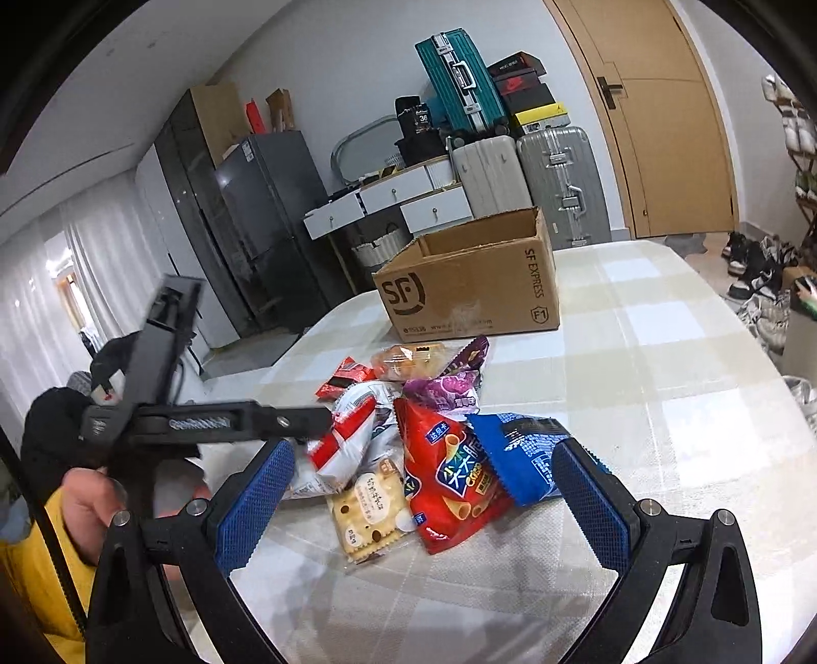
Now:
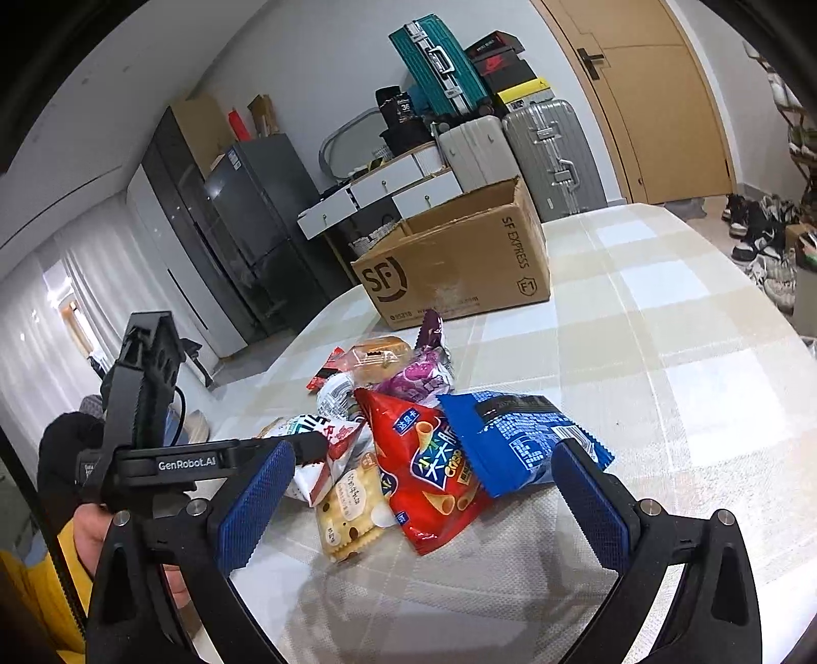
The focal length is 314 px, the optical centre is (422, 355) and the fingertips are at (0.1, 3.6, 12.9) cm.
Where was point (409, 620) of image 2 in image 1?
[425, 617]
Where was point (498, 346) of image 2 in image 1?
[508, 368]
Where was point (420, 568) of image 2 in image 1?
[436, 568]
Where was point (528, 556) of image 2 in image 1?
[537, 559]
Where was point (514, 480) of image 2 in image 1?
[537, 494]
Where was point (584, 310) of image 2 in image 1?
[590, 341]
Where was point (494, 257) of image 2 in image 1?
[512, 285]
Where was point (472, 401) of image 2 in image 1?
[497, 421]
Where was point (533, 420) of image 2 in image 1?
[550, 441]
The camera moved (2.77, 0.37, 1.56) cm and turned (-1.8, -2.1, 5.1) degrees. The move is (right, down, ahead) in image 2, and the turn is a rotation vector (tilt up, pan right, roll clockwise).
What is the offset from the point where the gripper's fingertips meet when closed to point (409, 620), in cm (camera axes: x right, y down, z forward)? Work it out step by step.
Match in image 1: (425, 617)
Lens distortion: too large to triangulate
Depth by eye: about 12.0 cm
Right of the camera: about -0.7 cm
Down from the camera: about 13.8 cm
Offset = (right, down, depth) - fingertips = (-0.7, 13.8, 12.0) - (0.1, 3.6, 12.9) = (-0.8, 10.2, -0.9) cm
Between the fingers? no
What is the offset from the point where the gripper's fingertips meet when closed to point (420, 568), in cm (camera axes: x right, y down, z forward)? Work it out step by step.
Match in image 1: (436, 568)
Lens distortion: too large to triangulate
Depth by eye: about 14.5 cm
Right of the camera: about -0.1 cm
Down from the camera: about 11.8 cm
Offset = (right, down, depth) - fingertips = (-0.1, 11.8, 14.5) - (0.1, 3.6, 12.9) = (-0.2, 8.2, 1.6) cm
Between the fingers? no
